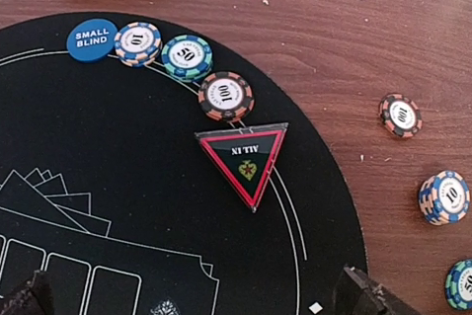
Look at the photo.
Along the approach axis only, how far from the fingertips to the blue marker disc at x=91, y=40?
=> 8.9 inches.
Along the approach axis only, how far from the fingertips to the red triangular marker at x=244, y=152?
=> 5.6 inches.
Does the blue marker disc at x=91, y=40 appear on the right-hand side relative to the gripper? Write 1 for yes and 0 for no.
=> 0
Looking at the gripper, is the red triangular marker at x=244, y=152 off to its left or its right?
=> Right.
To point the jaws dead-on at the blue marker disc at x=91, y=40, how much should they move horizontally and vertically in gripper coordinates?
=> 3.6 inches left; 1.4 inches up.
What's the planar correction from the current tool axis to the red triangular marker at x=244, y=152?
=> 1.4 inches right; 1.1 inches down.
